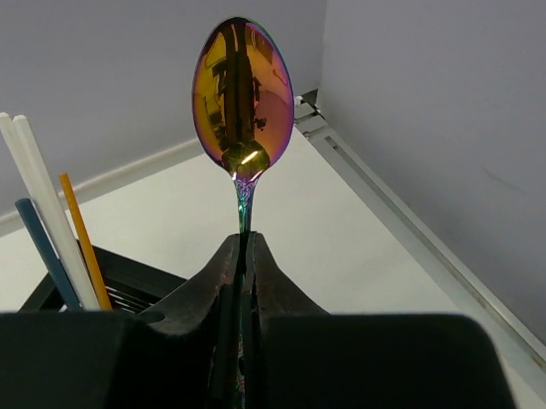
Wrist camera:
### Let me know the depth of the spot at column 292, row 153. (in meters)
0.458 meters.

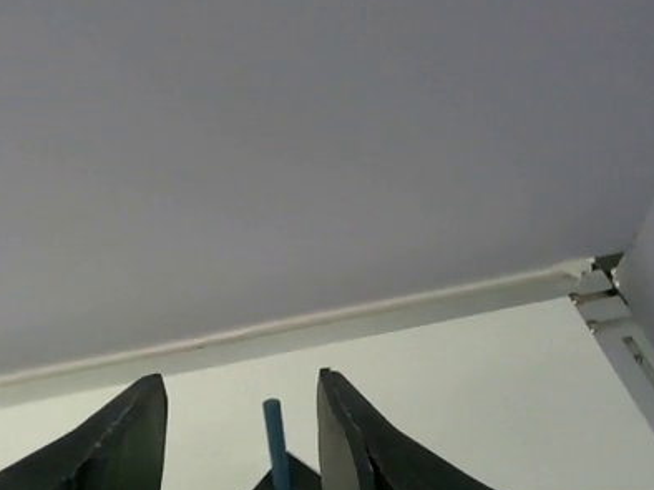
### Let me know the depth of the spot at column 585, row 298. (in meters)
0.551 meters.

